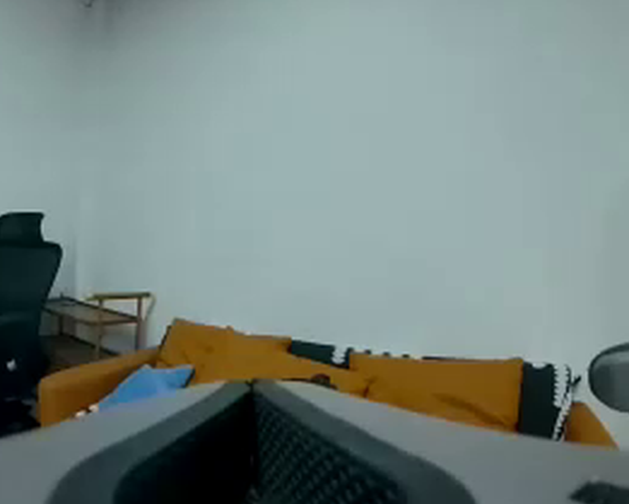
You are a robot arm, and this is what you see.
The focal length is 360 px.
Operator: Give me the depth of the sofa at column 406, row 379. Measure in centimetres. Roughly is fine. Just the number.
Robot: 110
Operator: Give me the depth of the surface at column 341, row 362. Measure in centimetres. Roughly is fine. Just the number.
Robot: 129
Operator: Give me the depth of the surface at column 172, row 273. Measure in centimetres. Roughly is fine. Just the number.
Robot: 161
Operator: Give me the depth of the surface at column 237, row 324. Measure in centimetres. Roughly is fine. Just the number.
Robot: 150
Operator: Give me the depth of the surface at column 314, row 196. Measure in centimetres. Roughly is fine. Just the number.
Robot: 137
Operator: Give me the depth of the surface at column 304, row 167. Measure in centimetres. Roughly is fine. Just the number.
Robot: 138
